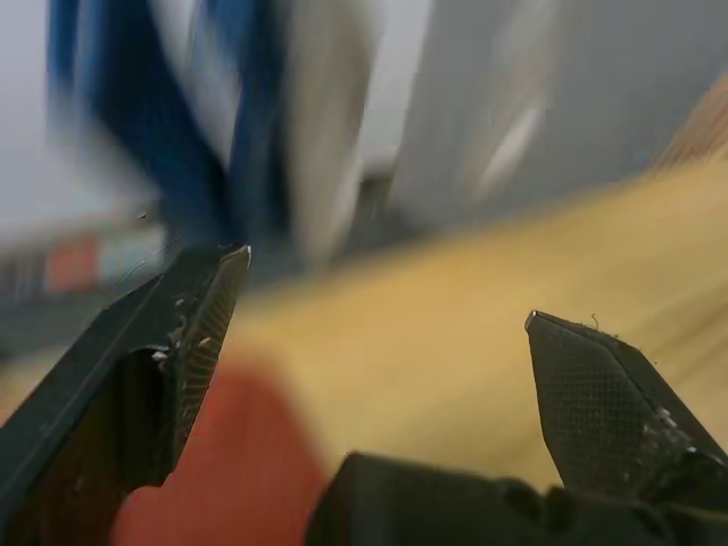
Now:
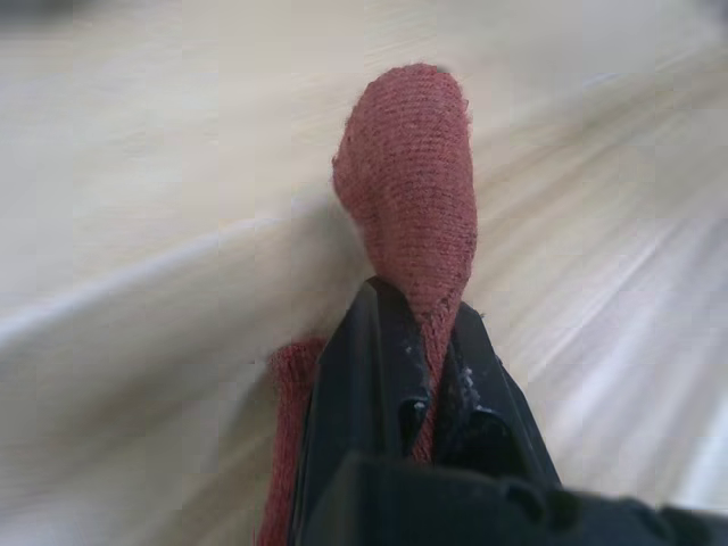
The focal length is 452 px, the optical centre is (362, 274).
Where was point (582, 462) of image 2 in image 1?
out of view
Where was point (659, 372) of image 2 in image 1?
out of view
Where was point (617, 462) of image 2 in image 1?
out of view
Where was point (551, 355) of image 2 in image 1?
out of view
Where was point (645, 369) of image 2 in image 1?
out of view
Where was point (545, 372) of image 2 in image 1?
out of view
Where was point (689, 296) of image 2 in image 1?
out of view
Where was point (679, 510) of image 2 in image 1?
on the gripper
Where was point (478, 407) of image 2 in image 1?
on the gripper
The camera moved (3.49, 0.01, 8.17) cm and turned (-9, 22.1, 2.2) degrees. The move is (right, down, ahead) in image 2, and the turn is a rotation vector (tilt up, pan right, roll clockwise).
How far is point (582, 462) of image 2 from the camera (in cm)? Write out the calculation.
Same point in image 1: out of view, so can't triangulate
Depth ≈ 13.9 cm
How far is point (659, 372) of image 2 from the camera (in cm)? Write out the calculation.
Same point in image 1: out of view, so can't triangulate
Depth ≈ 16.3 cm
